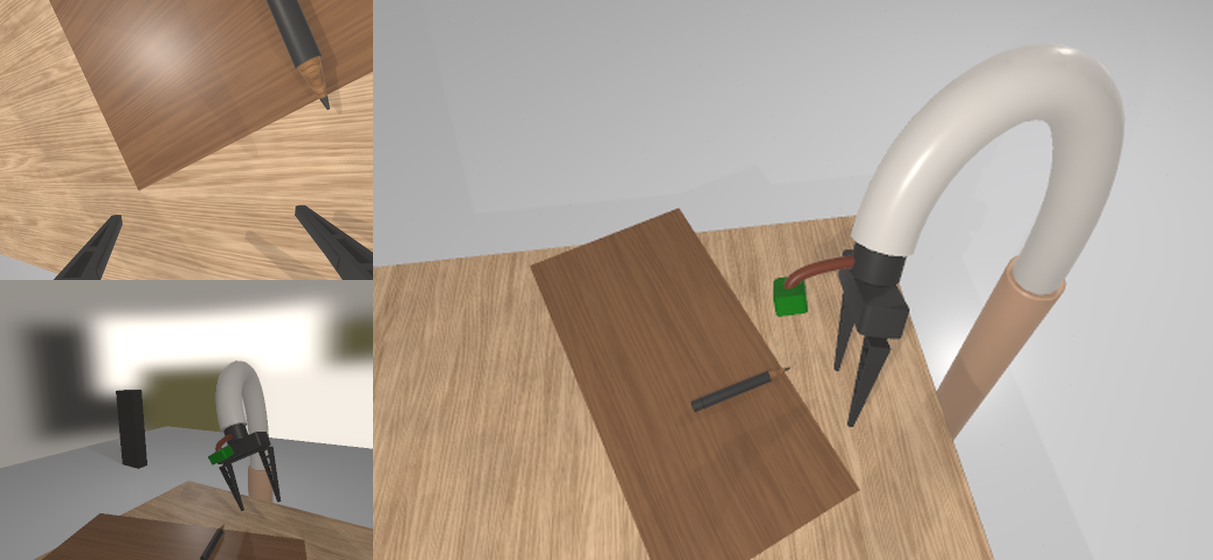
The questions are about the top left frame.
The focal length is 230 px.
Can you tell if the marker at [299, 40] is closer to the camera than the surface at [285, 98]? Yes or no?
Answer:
Yes.
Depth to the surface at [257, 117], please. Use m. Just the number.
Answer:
0.168
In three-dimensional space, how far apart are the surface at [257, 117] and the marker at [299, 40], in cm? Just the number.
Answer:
5.5
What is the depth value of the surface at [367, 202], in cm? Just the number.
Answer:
14.3
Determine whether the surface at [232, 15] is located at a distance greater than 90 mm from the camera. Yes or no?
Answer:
Yes.
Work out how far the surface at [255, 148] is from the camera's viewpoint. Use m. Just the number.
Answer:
0.172
